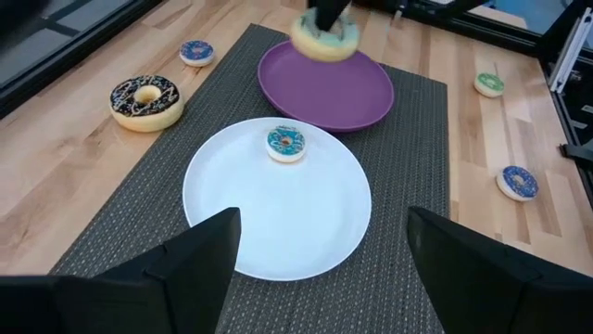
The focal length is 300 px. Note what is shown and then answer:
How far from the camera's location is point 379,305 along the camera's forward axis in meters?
0.283

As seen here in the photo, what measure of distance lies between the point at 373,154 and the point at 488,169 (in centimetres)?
16.6

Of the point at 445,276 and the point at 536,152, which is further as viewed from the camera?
the point at 536,152

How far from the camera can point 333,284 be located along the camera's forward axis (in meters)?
0.288

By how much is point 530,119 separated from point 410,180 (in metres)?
0.291

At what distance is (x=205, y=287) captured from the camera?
7.7cm

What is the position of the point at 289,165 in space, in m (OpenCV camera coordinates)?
(-0.011, -0.005, 0.355)

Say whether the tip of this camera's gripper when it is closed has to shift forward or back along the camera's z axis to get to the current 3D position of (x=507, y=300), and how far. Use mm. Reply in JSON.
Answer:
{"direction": "back", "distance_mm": 49}

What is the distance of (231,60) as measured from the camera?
462 mm

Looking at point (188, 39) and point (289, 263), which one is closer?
point (289, 263)

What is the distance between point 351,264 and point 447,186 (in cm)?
17.4

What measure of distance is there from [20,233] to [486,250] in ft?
1.185

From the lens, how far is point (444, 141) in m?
0.431

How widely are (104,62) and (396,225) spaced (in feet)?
1.461

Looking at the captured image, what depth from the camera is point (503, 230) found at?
14.02 inches

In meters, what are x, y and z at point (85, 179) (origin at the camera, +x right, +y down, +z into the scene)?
(-0.223, 0.010, 0.311)

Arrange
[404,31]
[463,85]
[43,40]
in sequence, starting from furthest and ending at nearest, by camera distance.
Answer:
[404,31] > [463,85] > [43,40]

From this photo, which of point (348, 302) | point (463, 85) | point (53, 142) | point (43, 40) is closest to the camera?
point (348, 302)

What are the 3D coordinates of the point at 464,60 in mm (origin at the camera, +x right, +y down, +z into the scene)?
(321, -212, 576)

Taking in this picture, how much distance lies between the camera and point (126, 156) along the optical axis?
1.098 feet

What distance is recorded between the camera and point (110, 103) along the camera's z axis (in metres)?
0.344

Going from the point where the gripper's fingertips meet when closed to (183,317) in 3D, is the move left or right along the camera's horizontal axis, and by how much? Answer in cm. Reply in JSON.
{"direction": "left", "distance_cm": 3.6}

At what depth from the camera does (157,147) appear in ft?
1.140

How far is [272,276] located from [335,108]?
0.830 ft

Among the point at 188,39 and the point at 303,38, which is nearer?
the point at 303,38

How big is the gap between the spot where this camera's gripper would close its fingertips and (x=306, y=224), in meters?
0.209

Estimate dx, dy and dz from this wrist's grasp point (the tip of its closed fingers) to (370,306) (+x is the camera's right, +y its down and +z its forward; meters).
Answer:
(0.057, 0.109, 0.172)
